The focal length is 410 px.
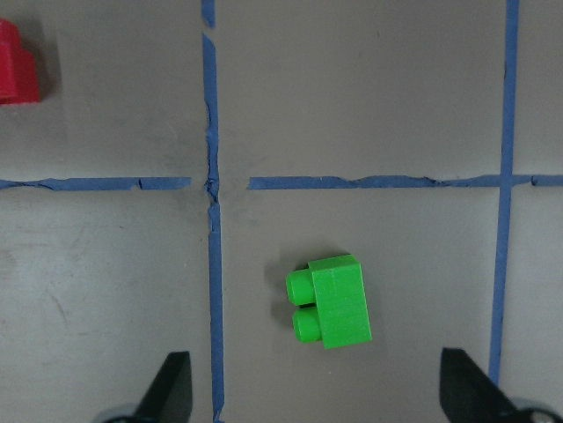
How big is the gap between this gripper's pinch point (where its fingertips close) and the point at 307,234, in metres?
0.17

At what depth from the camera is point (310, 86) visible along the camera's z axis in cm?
31.3

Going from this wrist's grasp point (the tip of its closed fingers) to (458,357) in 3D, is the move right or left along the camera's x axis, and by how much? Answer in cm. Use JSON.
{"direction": "right", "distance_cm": 4.6}

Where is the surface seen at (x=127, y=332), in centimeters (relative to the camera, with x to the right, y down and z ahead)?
(-12.7, 9.8, 33.3)

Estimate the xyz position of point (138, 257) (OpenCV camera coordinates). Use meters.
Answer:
(-0.115, 0.036, 0.325)

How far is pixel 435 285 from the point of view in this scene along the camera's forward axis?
340 millimetres

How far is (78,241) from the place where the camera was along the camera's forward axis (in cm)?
32.1

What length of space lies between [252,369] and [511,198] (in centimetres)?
25.6

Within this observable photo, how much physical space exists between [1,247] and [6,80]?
0.424ft

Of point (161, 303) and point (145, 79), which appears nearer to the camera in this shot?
point (145, 79)

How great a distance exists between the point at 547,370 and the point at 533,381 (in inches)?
0.60

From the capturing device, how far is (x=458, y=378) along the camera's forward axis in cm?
13.0

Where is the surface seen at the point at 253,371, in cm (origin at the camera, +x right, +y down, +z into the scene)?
(-2.4, 13.3, 34.3)

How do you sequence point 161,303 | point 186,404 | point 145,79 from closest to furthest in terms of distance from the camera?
point 186,404 < point 145,79 < point 161,303

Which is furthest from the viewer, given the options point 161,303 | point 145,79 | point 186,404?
point 161,303

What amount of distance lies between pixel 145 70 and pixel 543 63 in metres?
0.31

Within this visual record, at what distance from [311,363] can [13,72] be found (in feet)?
1.02

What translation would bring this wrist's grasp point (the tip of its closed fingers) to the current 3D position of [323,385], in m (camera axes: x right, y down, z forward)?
(0.022, 0.089, 0.187)

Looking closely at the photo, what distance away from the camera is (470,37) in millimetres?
314

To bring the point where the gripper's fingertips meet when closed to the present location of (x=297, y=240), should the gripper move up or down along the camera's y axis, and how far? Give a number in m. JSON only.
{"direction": "up", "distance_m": 0.036}

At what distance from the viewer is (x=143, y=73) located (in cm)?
30.6

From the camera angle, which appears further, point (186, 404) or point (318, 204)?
point (318, 204)

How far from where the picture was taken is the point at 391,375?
349 mm

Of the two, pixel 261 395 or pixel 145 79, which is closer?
pixel 145 79

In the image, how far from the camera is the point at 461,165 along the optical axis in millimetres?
327

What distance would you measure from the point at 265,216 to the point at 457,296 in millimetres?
175

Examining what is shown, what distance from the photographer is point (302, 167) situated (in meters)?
0.32
